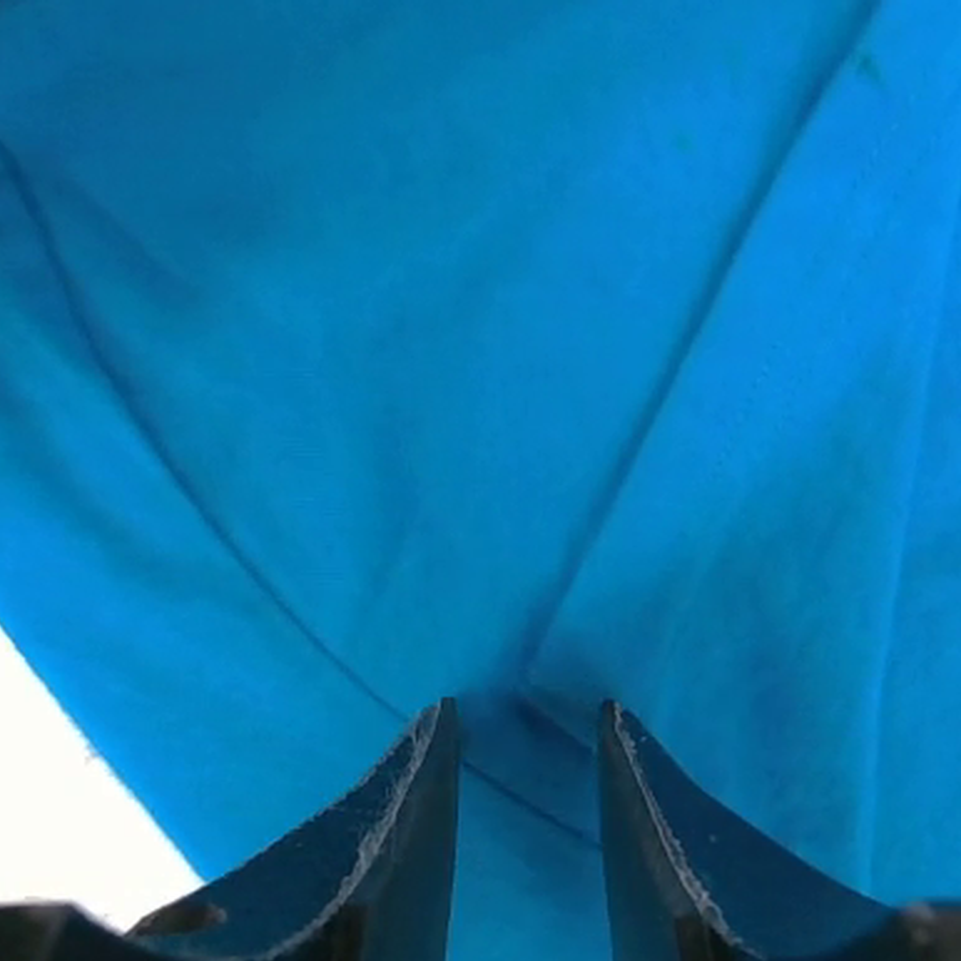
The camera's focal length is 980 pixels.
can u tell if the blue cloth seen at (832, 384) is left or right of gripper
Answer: Right
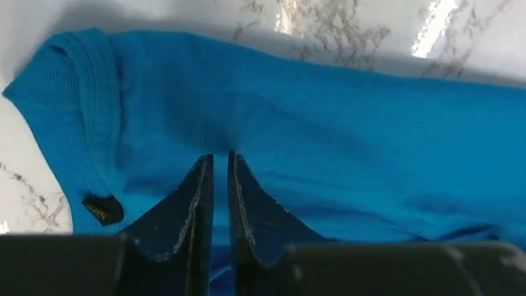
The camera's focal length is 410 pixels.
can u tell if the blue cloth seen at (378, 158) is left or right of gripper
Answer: Right
